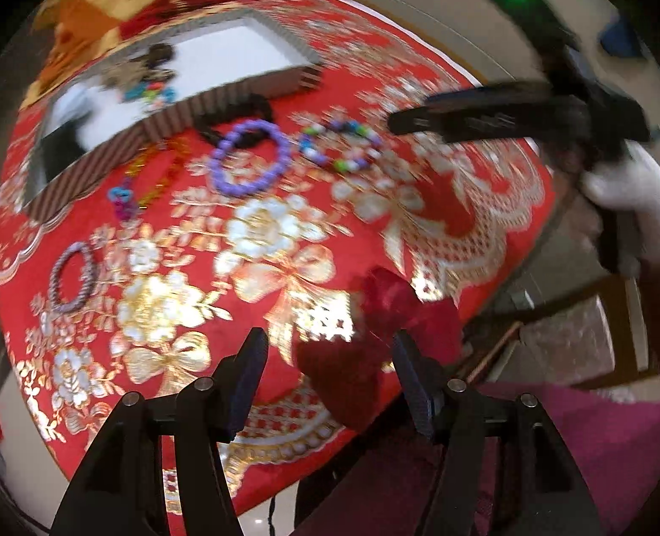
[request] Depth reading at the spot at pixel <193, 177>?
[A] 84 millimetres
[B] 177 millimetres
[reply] B
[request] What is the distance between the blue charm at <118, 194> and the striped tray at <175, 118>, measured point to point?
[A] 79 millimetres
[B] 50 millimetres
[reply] A
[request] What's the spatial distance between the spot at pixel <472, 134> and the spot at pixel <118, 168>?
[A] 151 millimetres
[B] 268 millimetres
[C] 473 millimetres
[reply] B
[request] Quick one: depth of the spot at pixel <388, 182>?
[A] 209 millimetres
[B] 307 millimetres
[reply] A
